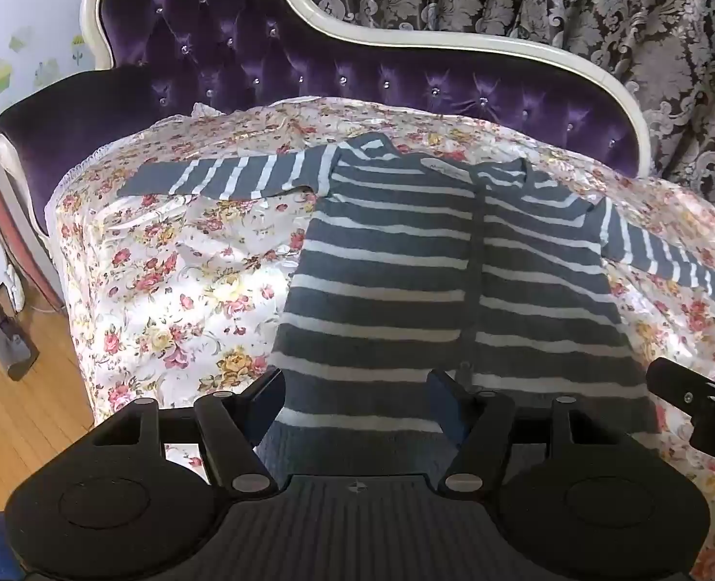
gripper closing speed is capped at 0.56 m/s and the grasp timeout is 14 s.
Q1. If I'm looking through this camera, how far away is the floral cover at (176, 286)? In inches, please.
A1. I'd say 12.1 in.

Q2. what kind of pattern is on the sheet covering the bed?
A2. colorful flowers on white

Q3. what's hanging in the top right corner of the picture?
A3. it's a dark curtain with an ornate silvery pattern.

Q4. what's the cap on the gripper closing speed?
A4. the gripper closing speed is capped at 0.56 m/s.

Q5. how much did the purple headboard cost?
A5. can't tell from the photo

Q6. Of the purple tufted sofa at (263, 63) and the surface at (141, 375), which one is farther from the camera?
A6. The purple tufted sofa at (263, 63), it's more distant.

